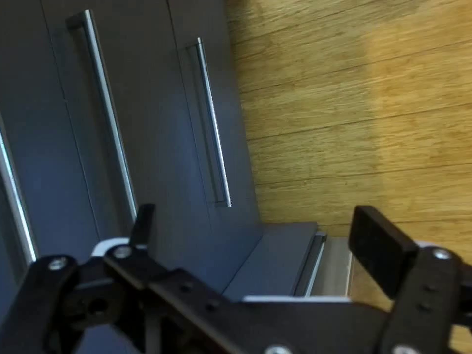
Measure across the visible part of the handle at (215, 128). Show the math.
Real size ~ 34.6 cm
Edges: (198, 37), (230, 206)
Apparent size = sqrt((230 - 198)**2 + (206 - 37)**2) = 172 px
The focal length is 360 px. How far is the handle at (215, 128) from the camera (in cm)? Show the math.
Distance from the camera = focal length * real size / apparent size = 360 * 34.6 / 172 = 72.4 cm
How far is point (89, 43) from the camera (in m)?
0.431
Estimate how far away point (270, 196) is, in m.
1.071
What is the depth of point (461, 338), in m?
0.916
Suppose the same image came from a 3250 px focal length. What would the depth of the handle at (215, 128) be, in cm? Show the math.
Distance from the camera = focal length * real size / apparent size = 3250 * 34.6 / 172 = 653.8 cm
